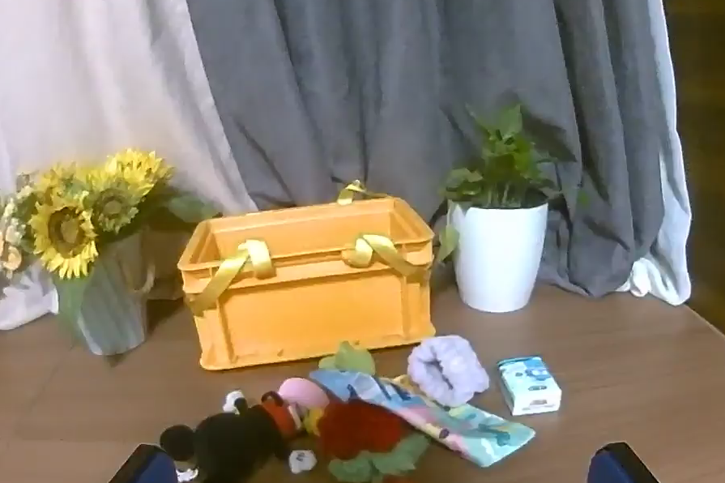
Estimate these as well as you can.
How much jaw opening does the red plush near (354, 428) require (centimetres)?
4.3 cm wide.

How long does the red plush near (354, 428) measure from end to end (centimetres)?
It's 7.8 cm long.

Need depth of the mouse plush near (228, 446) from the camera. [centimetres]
I'd say 40.9 cm.

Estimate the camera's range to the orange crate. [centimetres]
That's 54.5 cm.

